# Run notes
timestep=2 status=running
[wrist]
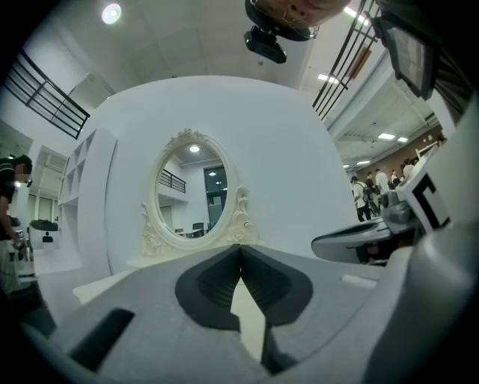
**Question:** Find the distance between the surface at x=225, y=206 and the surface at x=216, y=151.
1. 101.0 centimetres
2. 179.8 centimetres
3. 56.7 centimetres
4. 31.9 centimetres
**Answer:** 4. 31.9 centimetres

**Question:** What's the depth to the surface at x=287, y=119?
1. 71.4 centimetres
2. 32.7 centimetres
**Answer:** 1. 71.4 centimetres

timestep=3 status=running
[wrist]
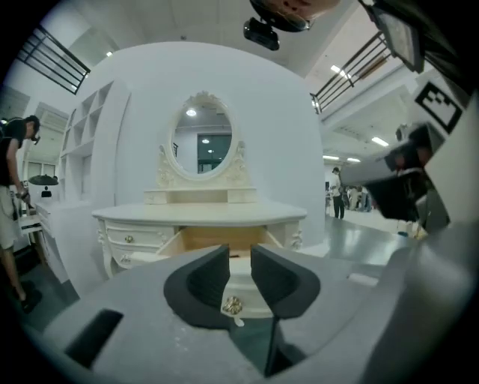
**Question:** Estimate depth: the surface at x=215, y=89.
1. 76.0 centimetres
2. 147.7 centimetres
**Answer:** 1. 76.0 centimetres

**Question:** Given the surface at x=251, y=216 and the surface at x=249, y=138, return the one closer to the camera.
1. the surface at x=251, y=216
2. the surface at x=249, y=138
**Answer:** 1. the surface at x=251, y=216

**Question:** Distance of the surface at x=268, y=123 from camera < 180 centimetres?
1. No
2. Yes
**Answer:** 2. Yes

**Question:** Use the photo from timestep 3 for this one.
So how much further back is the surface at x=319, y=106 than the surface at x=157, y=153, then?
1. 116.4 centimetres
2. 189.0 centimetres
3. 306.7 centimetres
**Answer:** 2. 189.0 centimetres

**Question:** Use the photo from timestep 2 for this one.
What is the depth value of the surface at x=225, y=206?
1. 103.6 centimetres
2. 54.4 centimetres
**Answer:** 2. 54.4 centimetres

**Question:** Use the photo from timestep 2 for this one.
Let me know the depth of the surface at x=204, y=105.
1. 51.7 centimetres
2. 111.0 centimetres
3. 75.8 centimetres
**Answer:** 3. 75.8 centimetres

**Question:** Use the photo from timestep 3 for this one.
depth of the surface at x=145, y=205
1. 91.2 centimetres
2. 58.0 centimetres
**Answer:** 2. 58.0 centimetres

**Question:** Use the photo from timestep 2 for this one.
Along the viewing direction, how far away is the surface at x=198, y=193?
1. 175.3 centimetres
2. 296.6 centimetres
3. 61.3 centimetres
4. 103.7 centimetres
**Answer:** 3. 61.3 centimetres

